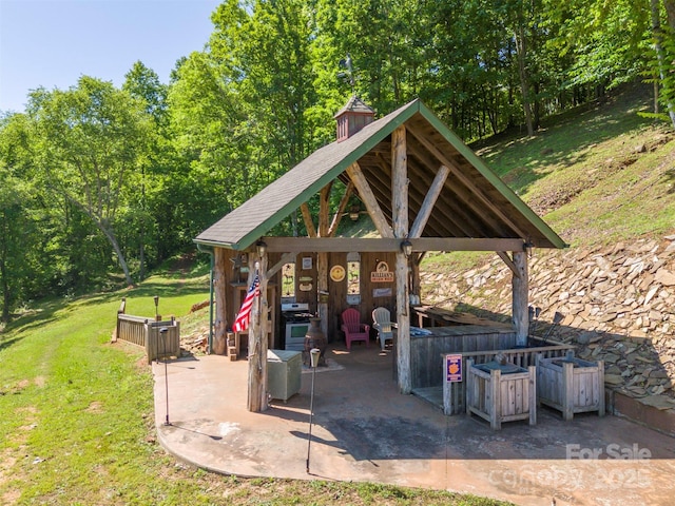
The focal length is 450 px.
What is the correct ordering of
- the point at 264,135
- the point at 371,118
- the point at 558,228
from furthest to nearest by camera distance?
the point at 264,135, the point at 558,228, the point at 371,118

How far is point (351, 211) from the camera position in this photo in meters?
13.5

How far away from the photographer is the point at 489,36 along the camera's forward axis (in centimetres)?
2838

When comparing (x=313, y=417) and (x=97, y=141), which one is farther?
(x=97, y=141)

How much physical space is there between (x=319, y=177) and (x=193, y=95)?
81.9 feet

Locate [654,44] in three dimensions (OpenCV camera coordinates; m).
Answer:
(8.44, -5.55, 12.02)

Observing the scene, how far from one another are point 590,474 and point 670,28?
10.2 meters

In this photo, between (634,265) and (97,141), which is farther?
(97,141)

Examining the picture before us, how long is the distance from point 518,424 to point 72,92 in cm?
3223

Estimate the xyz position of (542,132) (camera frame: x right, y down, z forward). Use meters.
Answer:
(12.60, -7.42, 27.72)

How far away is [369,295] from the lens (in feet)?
48.4

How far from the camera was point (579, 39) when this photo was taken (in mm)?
13961

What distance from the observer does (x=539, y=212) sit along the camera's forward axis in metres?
17.6

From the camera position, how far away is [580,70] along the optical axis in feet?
73.2

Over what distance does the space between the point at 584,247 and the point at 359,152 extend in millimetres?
8161

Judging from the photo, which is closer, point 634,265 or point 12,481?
point 12,481

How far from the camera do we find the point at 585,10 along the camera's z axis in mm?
14492

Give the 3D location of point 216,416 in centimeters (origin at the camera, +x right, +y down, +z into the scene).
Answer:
(-218, 296, 816)

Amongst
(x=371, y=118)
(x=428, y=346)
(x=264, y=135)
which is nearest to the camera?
(x=428, y=346)

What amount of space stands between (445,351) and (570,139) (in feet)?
61.8

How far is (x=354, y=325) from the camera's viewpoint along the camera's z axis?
14.3 meters

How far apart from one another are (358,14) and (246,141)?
32.4 feet

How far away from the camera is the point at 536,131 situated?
94.0 feet
